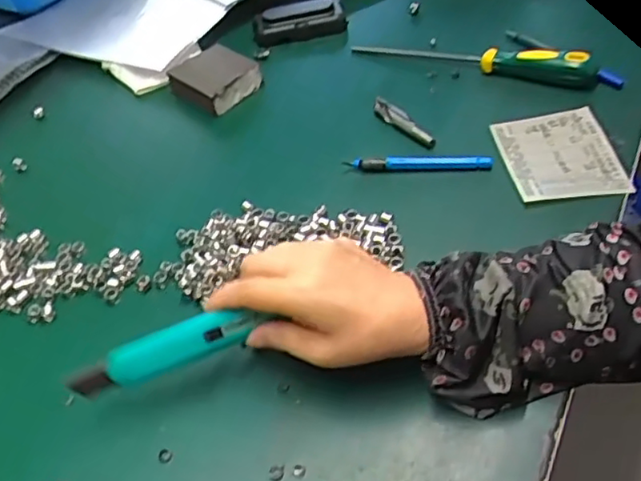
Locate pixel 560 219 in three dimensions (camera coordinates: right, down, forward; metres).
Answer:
(0.198, -0.017, 0.517)

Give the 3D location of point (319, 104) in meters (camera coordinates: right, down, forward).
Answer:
(-0.001, -0.132, 0.613)

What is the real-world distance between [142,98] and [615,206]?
49.7cm

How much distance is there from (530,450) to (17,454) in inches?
12.67

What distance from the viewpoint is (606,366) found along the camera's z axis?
377mm

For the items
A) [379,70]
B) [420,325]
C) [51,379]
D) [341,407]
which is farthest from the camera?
[379,70]

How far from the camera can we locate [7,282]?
0.505 metres

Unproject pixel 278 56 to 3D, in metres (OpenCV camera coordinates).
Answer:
(-0.048, -0.206, 0.707)

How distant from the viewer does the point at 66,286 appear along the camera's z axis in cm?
49.8

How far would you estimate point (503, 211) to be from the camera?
51.4 centimetres

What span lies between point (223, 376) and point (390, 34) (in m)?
0.492

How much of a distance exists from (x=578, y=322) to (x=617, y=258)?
0.156 ft

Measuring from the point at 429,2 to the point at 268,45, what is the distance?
0.673 ft

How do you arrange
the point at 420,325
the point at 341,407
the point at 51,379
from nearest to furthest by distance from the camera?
1. the point at 420,325
2. the point at 341,407
3. the point at 51,379

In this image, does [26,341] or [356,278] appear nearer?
[356,278]

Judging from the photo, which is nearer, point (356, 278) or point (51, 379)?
point (356, 278)

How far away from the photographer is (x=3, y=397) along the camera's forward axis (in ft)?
1.445

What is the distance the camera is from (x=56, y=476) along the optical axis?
1.283ft

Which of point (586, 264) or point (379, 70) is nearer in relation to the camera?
point (586, 264)

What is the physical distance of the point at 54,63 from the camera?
0.768 metres

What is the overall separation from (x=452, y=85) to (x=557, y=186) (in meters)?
0.181

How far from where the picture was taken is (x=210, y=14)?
2.592ft

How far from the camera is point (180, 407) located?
0.412m
